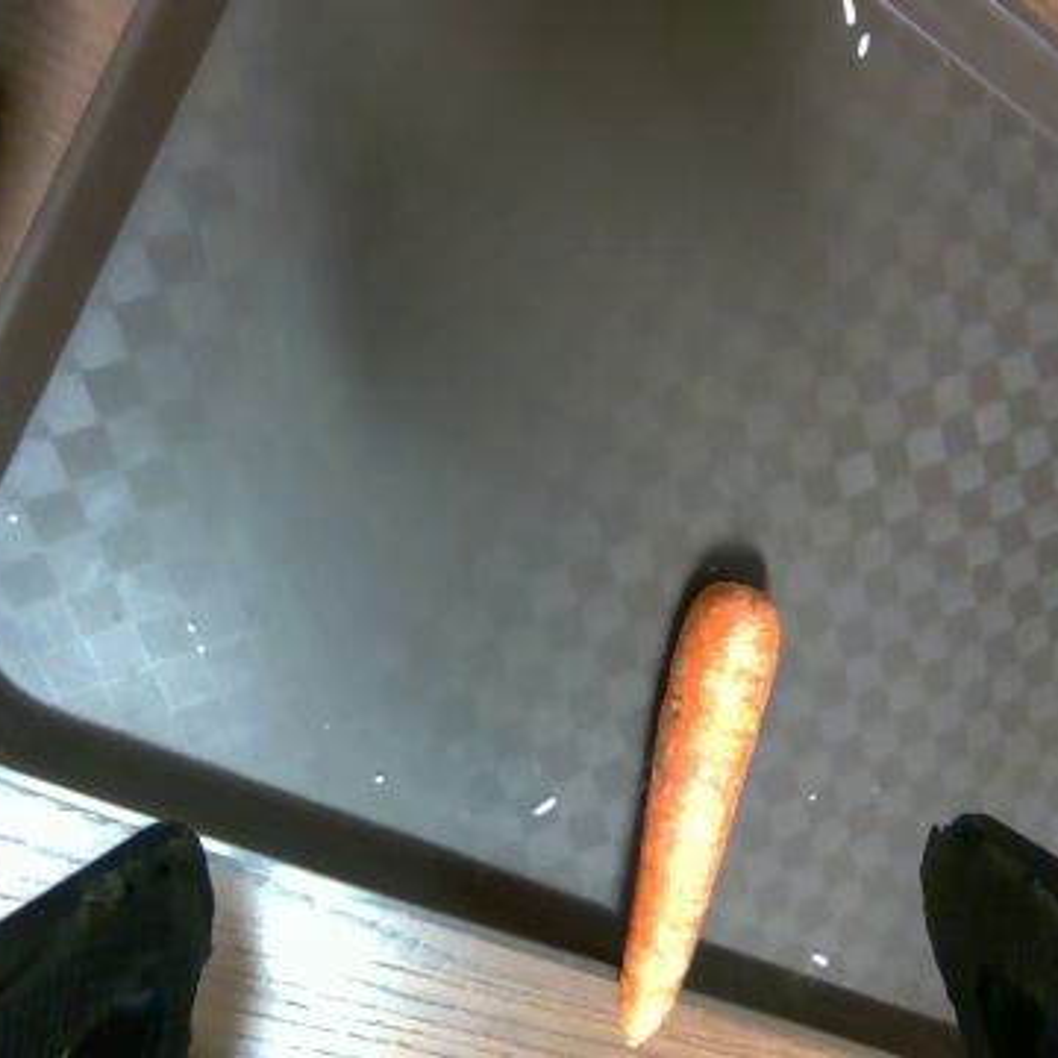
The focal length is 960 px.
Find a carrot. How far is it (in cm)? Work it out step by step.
Position in the image: (724, 659)
Edge pixels: (647, 807), (731, 824)
Size in the image = sqrt((731 - 647)^2 + (824 - 807)^2) = 86 px
Real size ≈ 2.4 cm
Depth = focal length * real size / size in the image = 960 * 2.4 / 86 = 26.8 cm
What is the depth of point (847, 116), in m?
0.269
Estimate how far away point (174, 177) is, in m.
0.229
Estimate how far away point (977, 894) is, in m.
0.086
